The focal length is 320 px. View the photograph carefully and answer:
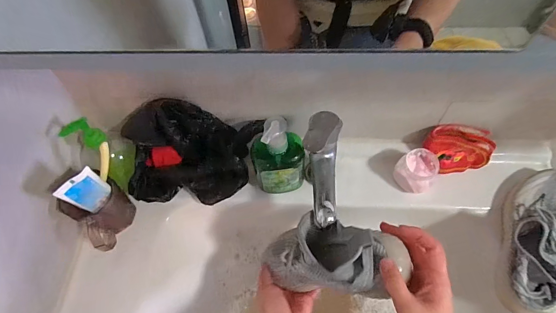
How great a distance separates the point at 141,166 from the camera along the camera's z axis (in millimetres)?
551

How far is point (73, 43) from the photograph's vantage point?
0.52 m

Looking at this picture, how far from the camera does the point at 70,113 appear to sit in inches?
19.85

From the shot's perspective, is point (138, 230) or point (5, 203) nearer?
point (5, 203)

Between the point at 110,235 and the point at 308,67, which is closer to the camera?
the point at 110,235

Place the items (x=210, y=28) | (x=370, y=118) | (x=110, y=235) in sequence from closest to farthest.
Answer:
(x=110, y=235) → (x=370, y=118) → (x=210, y=28)

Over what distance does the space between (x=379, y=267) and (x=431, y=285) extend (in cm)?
5.4

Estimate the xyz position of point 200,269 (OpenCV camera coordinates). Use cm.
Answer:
(-14.0, 20.3, 57.4)

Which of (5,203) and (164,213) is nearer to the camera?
(5,203)

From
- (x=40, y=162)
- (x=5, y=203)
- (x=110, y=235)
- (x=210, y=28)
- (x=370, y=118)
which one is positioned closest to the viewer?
(x=5, y=203)

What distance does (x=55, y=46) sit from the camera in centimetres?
49.0

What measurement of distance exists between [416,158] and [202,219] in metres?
0.40

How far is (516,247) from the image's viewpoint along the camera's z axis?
45.5 cm

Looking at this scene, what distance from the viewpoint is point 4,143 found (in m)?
0.40

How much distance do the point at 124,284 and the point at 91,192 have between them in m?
0.17

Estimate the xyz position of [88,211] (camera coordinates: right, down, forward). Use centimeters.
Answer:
(-27.8, 8.0, 46.7)

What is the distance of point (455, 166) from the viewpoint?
0.56 m

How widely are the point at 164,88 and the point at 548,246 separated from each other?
0.60m

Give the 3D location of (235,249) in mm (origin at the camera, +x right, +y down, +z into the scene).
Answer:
(-82, 180, 619)

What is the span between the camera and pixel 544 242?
17.27 inches

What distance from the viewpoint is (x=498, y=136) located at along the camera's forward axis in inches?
22.58

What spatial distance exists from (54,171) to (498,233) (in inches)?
27.38

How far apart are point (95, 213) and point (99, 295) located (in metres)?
0.13
